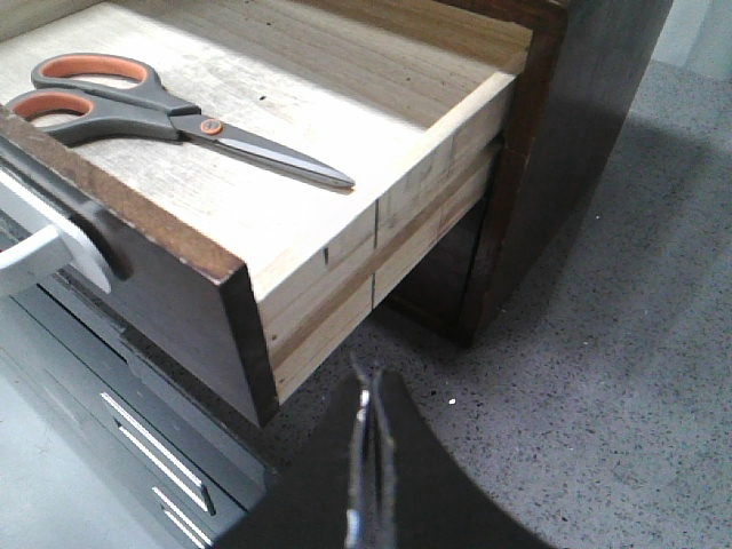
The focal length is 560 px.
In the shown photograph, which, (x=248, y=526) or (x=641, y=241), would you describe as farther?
(x=641, y=241)

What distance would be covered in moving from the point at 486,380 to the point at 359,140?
15.7 cm

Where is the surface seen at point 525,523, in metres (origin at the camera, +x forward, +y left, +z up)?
(0.274, -0.075, -0.126)

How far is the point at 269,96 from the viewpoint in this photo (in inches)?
12.27

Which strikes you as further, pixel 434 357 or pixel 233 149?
pixel 434 357

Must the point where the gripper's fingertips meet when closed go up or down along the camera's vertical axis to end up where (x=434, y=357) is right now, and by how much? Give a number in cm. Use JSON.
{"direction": "down", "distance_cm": 2.5}

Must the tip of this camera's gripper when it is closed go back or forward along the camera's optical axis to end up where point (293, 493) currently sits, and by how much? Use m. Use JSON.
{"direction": "back", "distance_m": 0.044}

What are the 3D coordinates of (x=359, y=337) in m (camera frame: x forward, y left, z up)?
(0.345, 0.007, -0.047)

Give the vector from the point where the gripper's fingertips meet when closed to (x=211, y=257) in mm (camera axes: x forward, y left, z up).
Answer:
(19, 39, 33)

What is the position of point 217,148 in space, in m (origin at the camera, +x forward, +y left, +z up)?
(0.277, 0.075, 0.056)

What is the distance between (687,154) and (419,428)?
520 millimetres

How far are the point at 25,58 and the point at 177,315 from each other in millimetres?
272

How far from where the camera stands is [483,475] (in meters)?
0.290

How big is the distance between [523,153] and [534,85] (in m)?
0.031

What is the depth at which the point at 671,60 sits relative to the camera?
637 mm

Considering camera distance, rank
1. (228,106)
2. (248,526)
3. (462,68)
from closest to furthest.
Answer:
(248,526) → (228,106) → (462,68)

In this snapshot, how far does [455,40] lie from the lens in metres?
0.344

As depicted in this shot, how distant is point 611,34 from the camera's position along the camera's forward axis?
0.893ft

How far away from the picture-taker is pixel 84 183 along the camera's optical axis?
6.08 inches

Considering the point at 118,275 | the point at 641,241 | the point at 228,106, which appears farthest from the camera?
the point at 641,241

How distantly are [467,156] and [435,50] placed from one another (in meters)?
0.138

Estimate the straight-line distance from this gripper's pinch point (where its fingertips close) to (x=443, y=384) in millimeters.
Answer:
216

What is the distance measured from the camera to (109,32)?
0.362 m

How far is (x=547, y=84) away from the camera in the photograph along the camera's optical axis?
0.222m

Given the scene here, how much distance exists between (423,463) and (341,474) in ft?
0.039

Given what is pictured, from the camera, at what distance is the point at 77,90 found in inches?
11.58

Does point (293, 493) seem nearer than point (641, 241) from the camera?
Yes
